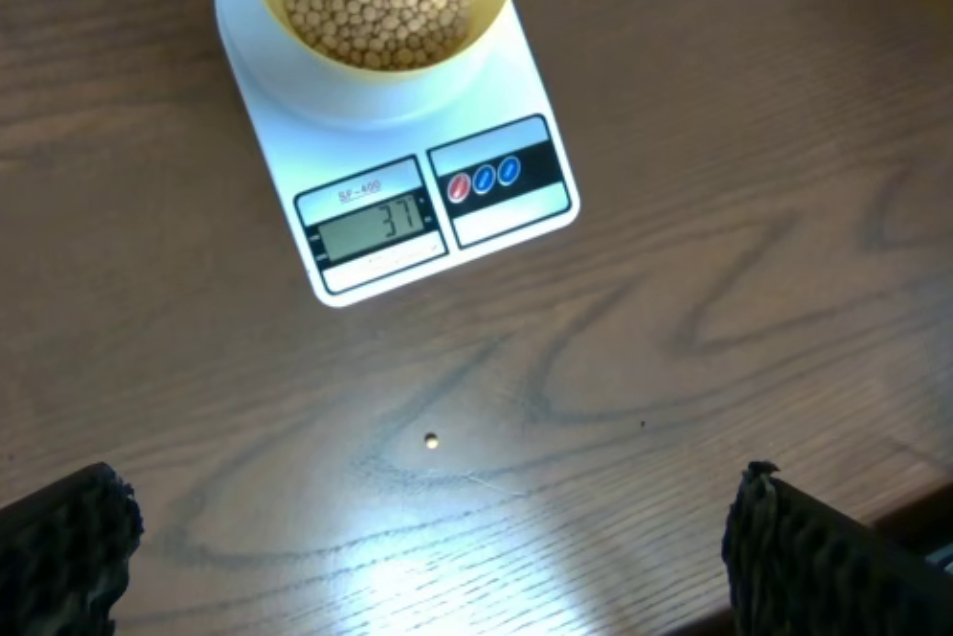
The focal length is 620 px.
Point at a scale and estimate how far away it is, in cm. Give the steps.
Pixel: (421, 175)
Edges: (258, 136), (525, 40)
Apparent size = sqrt((525 - 258)^2 + (136 - 40)^2) = 284 px
Physical size ≈ 15.0 cm
Depth = focal length * physical size / apparent size = 620 * 15.0 / 284 = 32.7 cm
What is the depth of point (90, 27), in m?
0.330
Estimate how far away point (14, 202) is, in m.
0.322
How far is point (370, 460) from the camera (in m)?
0.340
